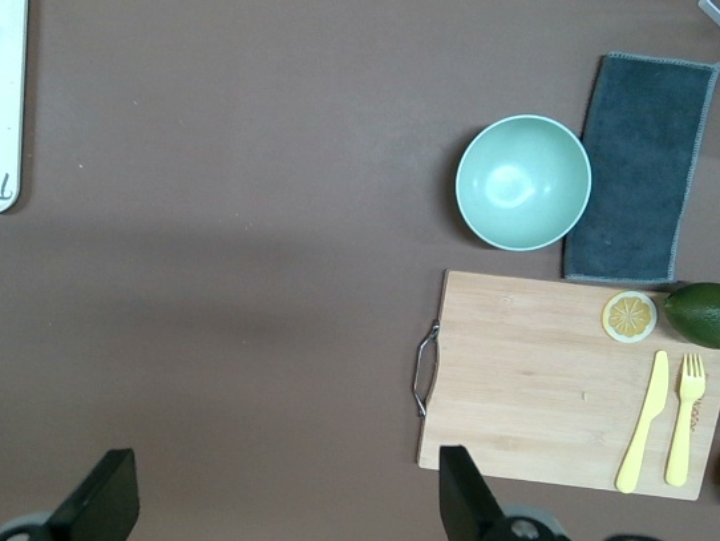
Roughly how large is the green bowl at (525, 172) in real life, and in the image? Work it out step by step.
Actual span ≈ 13.5 cm
Edge pixels: (523, 114), (523, 250)
Span in pixels = 250 - 114 = 136 px
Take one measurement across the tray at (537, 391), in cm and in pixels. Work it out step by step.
Actual span ≈ 23.5 cm
Edge pixels: (565, 483), (590, 286)
Span in pixels = √((590 - 565)² + (483 - 286)²) = 199 px
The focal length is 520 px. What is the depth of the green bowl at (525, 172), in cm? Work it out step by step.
Depth = focal length × actual span / span in pixels = 520 × 13.5 / 136 = 51.6 cm
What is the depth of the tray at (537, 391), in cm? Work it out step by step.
Depth = focal length × actual span / span in pixels = 520 × 23.5 / 199 = 61.4 cm
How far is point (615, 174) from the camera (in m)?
0.551
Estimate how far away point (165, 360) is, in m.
0.607
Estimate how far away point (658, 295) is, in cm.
56.2
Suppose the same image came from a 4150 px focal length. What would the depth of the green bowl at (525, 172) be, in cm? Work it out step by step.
Depth = focal length × actual span / span in pixels = 4150 × 13.5 / 136 = 411.9 cm
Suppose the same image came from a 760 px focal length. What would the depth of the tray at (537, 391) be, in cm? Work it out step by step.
Depth = focal length × actual span / span in pixels = 760 × 23.5 / 199 = 89.7 cm
